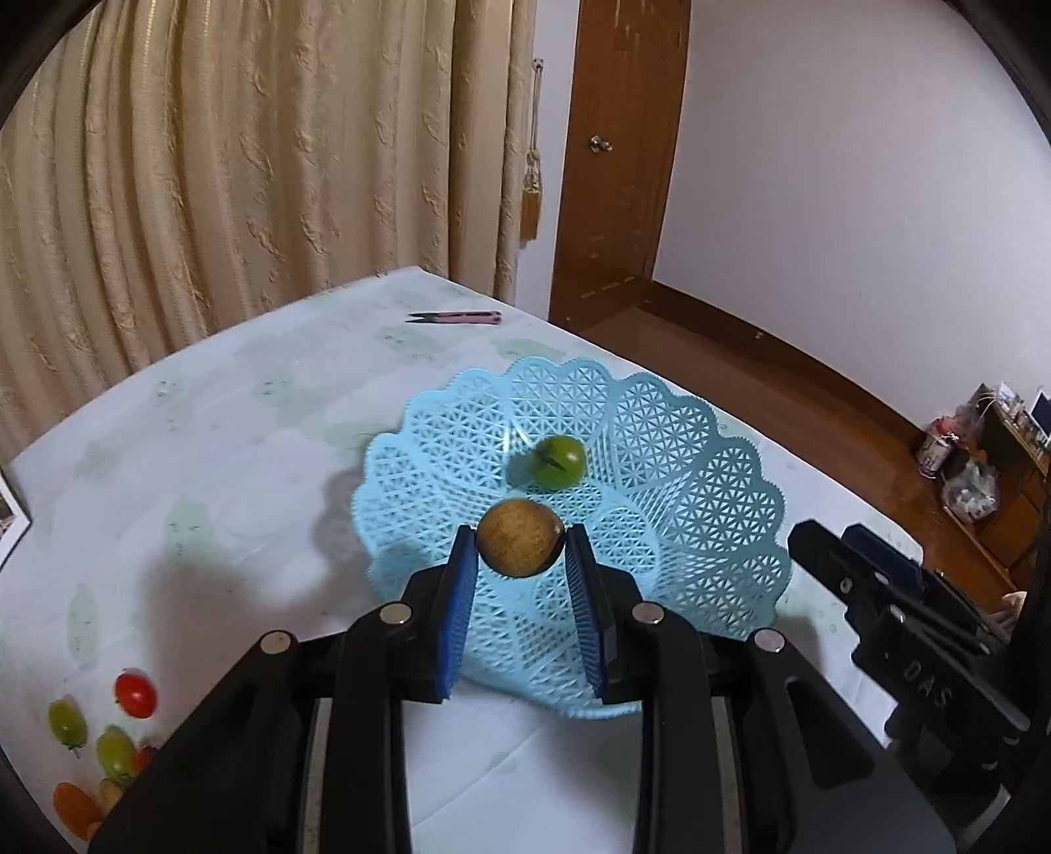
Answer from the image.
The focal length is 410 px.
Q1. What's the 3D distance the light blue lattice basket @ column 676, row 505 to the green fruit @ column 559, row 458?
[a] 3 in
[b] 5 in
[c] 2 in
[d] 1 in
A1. a

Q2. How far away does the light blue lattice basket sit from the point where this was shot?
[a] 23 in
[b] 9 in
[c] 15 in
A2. b

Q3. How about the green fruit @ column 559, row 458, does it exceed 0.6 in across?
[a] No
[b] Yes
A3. b

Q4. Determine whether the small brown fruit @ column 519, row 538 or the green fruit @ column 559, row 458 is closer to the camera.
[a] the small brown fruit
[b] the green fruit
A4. a

